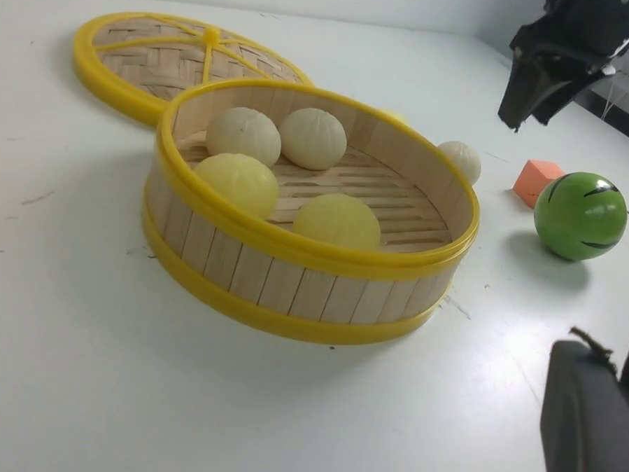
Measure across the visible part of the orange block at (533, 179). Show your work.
True size ≈ 4.6 cm
Opposite edges: (519, 195), (551, 162)
Size in pixels = √((551 − 519)² + (195 − 162)²) = 46 px
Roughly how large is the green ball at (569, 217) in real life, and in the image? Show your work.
True size ≈ 7.4 cm
Opposite edges: (535, 224), (625, 206)
Size in pixels = √((625 − 535)² + (224 − 206)²) = 92 px
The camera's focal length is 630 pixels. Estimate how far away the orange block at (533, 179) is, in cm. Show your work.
Depth = focal length × true size ÷ size in pixels = 630 × 4.6 ÷ 46 = 63.0 cm
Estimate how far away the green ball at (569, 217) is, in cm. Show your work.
Depth = focal length × true size ÷ size in pixels = 630 × 7.4 ÷ 92 = 50.7 cm
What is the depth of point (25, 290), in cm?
32.5
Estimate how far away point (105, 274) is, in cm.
35.4
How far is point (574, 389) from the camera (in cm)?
9.7
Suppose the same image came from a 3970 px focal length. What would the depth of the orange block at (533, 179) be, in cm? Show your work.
Depth = focal length × true size ÷ size in pixels = 3970 × 4.6 ÷ 46 = 397.0 cm
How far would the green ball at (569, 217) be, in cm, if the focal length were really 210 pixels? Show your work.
Depth = focal length × true size ÷ size in pixels = 210 × 7.4 ÷ 92 = 16.9 cm
